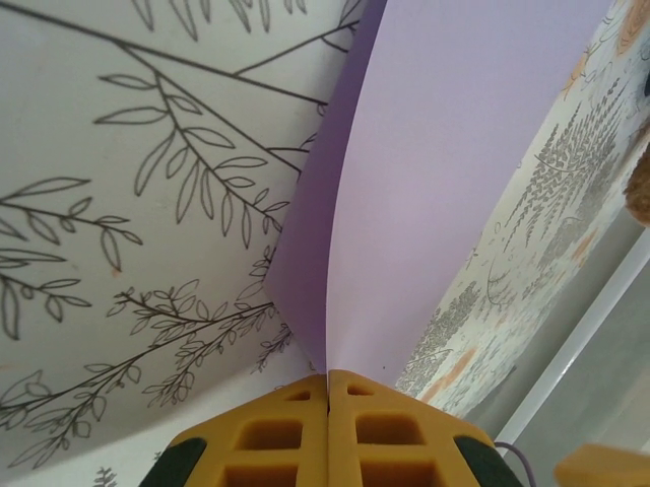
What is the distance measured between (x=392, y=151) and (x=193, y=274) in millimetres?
49

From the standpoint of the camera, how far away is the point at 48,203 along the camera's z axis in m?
0.048

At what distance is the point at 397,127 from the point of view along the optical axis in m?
0.084

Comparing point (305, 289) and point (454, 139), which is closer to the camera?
point (305, 289)

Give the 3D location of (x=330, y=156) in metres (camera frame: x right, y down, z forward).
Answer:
(0.002, -0.016, 0.075)

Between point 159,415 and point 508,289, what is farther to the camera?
point 508,289

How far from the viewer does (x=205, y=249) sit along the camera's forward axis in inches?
2.71

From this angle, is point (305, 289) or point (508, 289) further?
point (508, 289)

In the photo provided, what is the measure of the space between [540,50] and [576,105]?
0.219 feet

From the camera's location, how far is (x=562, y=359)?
0.661m

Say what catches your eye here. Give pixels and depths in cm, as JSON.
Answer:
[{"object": "floral mat", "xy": [133, 152], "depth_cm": 5.2}]

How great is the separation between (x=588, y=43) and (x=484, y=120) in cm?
6.6

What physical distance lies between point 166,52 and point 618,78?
0.739 ft

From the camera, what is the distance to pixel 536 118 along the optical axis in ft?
0.473

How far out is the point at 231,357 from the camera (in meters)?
0.090

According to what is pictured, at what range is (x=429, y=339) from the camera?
0.648 feet

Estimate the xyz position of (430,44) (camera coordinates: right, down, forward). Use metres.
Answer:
(0.022, -0.040, 0.079)

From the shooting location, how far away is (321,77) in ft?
0.219
